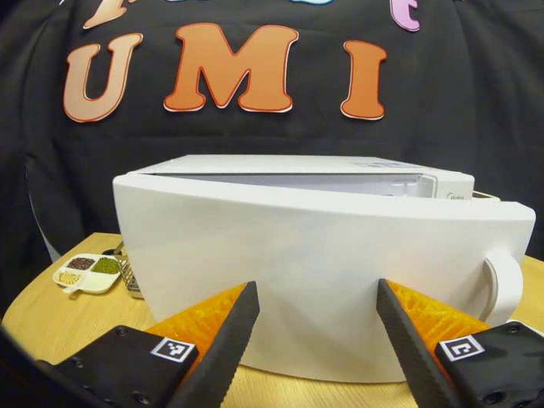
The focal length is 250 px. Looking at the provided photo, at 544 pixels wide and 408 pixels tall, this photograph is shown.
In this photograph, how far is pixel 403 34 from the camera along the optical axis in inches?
24.02

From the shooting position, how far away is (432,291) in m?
0.15

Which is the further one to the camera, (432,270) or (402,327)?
(432,270)

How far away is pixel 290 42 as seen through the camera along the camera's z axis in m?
0.57

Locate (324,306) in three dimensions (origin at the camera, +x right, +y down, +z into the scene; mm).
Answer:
(37, 90, 173)

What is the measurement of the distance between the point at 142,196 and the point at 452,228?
9.41 inches

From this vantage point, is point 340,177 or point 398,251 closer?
point 398,251

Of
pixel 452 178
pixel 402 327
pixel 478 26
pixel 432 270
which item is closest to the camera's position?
pixel 402 327

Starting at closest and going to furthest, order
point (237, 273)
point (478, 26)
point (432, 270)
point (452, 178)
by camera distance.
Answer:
1. point (432, 270)
2. point (237, 273)
3. point (452, 178)
4. point (478, 26)

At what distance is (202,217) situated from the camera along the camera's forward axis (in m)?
0.18

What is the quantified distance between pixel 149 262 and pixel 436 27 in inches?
49.82

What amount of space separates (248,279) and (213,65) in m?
0.64

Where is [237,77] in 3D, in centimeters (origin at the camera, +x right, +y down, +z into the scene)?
(-10.7, -38.5, 59.5)

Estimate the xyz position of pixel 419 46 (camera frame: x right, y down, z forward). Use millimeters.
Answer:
(537, -675, 632)

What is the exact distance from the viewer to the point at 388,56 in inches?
24.81

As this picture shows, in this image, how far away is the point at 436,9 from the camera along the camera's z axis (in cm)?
58.2

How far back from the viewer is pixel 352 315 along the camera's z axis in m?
0.17

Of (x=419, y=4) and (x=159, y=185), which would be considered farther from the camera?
(x=419, y=4)

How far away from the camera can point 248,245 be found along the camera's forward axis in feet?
0.57

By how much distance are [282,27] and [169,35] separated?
34.1cm

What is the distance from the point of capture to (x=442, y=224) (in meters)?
0.14

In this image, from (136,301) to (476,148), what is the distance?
4.175 ft

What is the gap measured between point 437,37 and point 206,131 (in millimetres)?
1010
